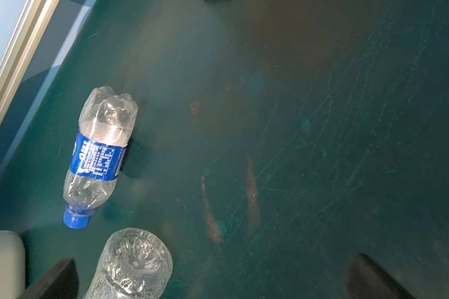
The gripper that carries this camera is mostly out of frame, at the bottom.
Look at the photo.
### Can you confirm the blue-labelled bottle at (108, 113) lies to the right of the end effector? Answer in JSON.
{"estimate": false}

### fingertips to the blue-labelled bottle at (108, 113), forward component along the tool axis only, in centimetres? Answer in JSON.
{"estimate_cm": 20.2}

